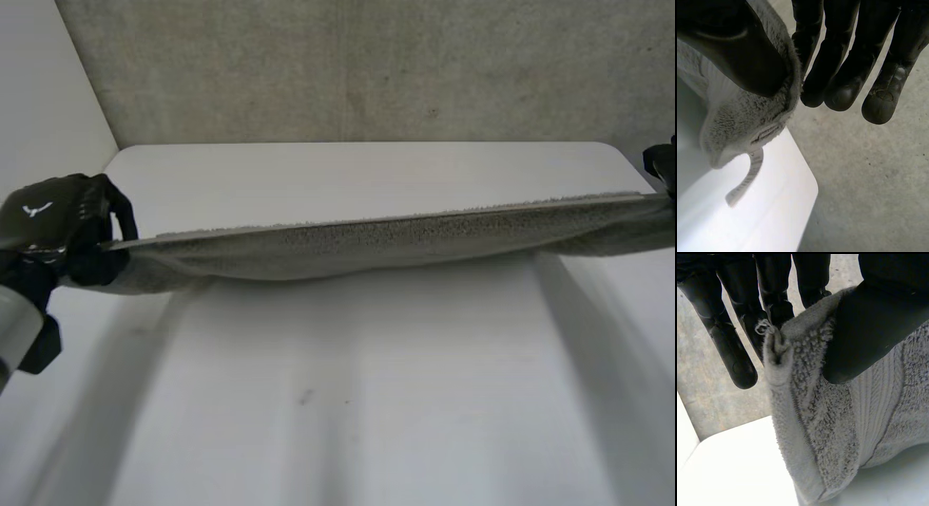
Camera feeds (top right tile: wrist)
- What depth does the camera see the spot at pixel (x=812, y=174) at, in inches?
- about 30.5 inches
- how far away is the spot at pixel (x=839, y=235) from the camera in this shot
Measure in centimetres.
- about 82.4 centimetres
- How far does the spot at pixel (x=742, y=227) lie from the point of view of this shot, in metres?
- about 0.427 metres
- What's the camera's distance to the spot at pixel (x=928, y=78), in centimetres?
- about 62.2 centimetres
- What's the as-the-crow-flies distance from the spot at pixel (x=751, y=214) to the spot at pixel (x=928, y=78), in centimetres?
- about 63.0 centimetres
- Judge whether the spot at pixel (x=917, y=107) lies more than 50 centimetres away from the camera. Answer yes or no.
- yes
